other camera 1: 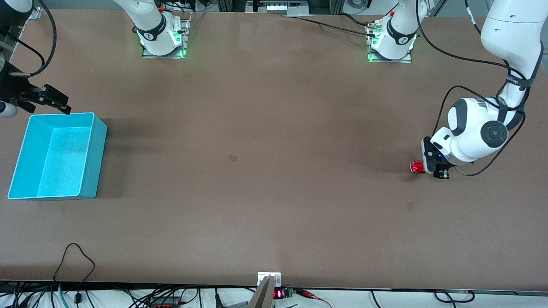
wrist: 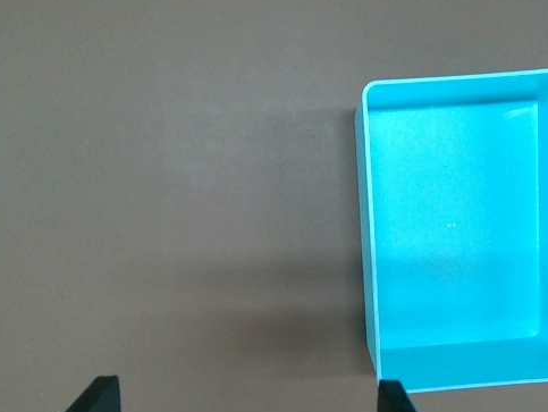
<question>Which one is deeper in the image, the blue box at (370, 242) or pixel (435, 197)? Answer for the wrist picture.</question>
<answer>pixel (435, 197)</answer>
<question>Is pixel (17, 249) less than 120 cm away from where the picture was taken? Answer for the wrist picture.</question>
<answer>yes</answer>
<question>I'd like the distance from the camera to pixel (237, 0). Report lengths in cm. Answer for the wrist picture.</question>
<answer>approx. 52.8 cm</answer>
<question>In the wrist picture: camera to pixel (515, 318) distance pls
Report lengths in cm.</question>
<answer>approx. 53.7 cm</answer>
